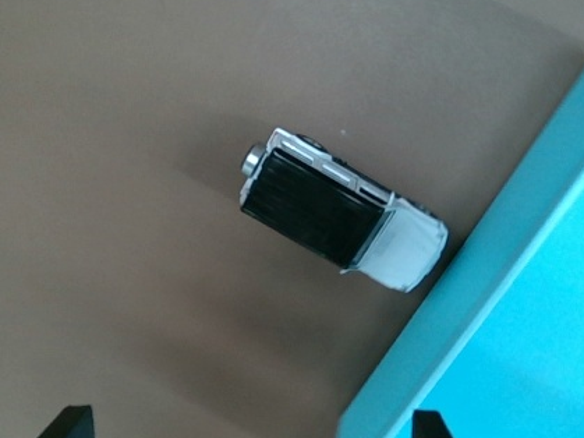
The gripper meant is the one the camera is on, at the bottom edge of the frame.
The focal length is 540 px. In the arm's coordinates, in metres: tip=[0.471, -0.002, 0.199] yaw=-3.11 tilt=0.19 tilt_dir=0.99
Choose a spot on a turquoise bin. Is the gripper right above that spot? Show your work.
Turquoise bin: pixel (570, 346)
Where the gripper would land: (306, 236)
Error right in the image ≈ 0.178 m
Error up in the image ≈ -0.075 m
Image right, in the arm's axes = (cos(yaw), sin(yaw)) = (cos(-3.11), sin(-3.11)) = (-1.000, -0.032)
Image up, in the arm's axes = (-sin(yaw), cos(yaw)) = (0.032, -1.000)
Move = error right × image right + error up × image up = 0.178 × (-1.000, -0.032) + (-0.075) × (0.032, -1.000) = (-0.180, 0.069) m
Target = tip + move = (0.471, -0.002) + (-0.180, 0.069) = (0.291, 0.067) m
Length of the move = √((-0.180)² + 0.069²) = 0.193 m
Lined up (within 0.02 m)? 0.193 ≥ 0.02, so no
